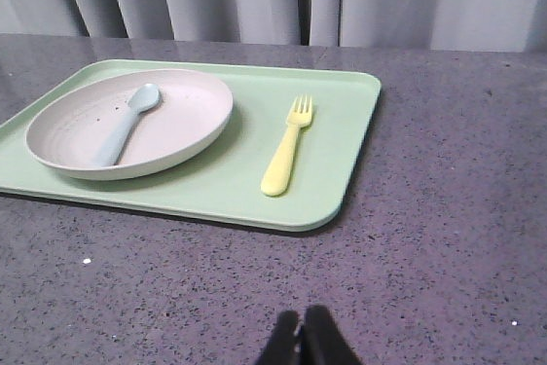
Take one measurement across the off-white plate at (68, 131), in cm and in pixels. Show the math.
Physical size ≈ 18.8 cm
Edge pixels: (28, 148), (232, 103)
Apparent size = √((232 − 28)² + (148 − 103)²) = 209 px
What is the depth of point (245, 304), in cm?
31.5
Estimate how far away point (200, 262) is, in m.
0.35
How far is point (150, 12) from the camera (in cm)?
70.9
